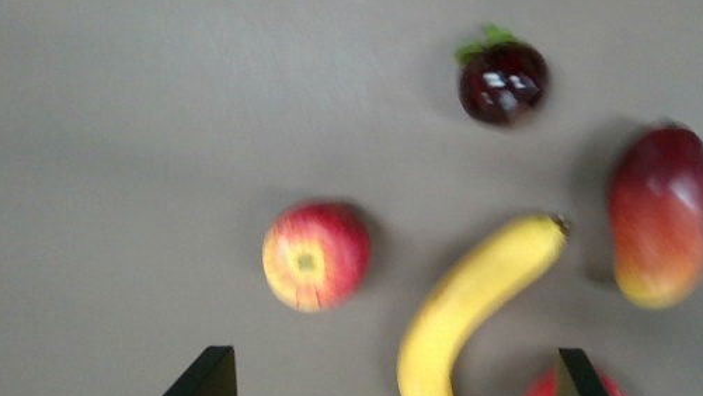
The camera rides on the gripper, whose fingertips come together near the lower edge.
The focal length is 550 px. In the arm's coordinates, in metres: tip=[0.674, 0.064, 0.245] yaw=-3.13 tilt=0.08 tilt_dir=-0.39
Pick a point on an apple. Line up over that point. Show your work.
Apple: at (317, 246)
Going straight down, the gripper lands at: (441, 235)
Offset right in the picture ≈ -0.077 m
Offset up in the picture ≈ 0.005 m (measured in the arm's xy plane; from this camera angle, the point appears below the landing spot)
Picture right, in the arm's axes = (cos(yaw), sin(yaw)) = (cos(-3.13), sin(-3.13)) = (-1.000, -0.012)
Picture up, in the arm's axes = (-sin(yaw), cos(yaw)) = (0.012, -1.000)
Move = offset right × picture right + offset up × picture up = -0.077 × (-1.000, -0.012) + 0.005 × (0.012, -1.000) = (0.077, -0.004) m
Target = tip + move = (0.674, 0.064) + (0.077, -0.004) = (0.751, 0.060) m
Length of the move = √(0.077² + (-0.004)²) = 0.077 m
Lined up before the move (within 0.02 m)? 0.077 ≥ 0.02, so no
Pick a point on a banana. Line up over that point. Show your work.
Banana: at (517, 253)
Going straight down, the gripper lands at: (441, 235)
Offset right in the picture ≈ 0.053 m
Offset up in the picture ≈ -0.007 m
Picture right, in the arm's axes = (cos(yaw), sin(yaw)) = (cos(-3.13), sin(-3.13)) = (-1.000, -0.012)
Picture up, in the arm's axes = (-sin(yaw), cos(yaw)) = (0.012, -1.000)
Move = offset right × picture right + offset up × picture up = 0.053 × (-1.000, -0.012) + (-0.007) × (0.012, -1.000) = (-0.053, 0.006) m
Target = tip + move = (0.674, 0.064) + (-0.053, 0.006) = (0.621, 0.070) m
Length of the move = √((-0.053)² + 0.006²) = 0.053 m
Lined up before the move (within 0.02 m)? 0.053 ≥ 0.02, so no
